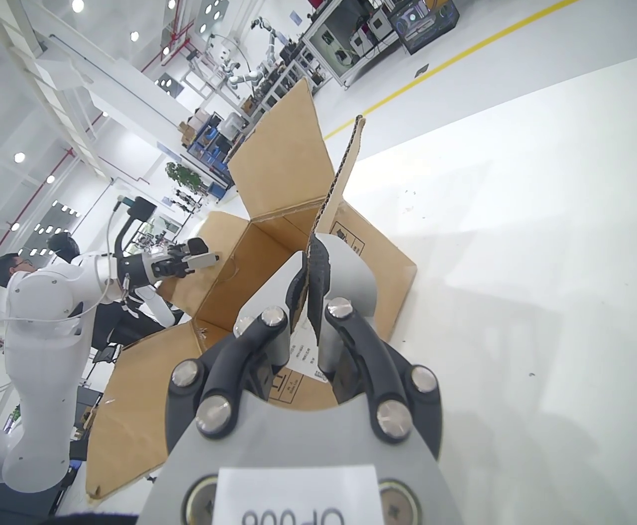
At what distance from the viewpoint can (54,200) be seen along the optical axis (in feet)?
20.35

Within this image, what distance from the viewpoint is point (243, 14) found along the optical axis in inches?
202.42

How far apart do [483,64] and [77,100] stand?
26.478 ft

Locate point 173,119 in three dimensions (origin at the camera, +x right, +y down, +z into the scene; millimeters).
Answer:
(-3374, -3404, 5889)

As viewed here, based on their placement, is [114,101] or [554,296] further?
[114,101]

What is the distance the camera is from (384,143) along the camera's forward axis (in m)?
1.84

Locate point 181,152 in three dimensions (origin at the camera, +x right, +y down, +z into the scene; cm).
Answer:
(-322.0, -258.2, 603.3)

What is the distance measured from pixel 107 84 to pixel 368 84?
6015 millimetres

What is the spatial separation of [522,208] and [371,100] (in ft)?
9.04

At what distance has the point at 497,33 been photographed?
144.0 cm

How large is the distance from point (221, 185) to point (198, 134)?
1304 millimetres

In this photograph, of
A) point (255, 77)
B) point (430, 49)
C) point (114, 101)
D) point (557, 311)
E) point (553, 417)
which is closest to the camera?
point (553, 417)

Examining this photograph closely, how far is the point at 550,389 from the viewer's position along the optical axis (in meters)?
0.17

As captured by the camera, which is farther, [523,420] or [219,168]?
[219,168]

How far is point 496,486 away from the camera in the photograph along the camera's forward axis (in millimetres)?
163

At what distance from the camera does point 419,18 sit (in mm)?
2020

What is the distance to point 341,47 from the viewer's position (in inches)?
116.67

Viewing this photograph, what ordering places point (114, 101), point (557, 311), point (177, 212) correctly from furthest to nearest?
point (177, 212)
point (114, 101)
point (557, 311)

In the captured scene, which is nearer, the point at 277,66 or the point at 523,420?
the point at 523,420

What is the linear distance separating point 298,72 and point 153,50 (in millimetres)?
4312

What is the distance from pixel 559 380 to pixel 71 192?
9499 mm

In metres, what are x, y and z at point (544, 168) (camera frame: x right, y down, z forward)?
(0.278, -0.100, 0.255)

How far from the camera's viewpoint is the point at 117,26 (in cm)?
465.9
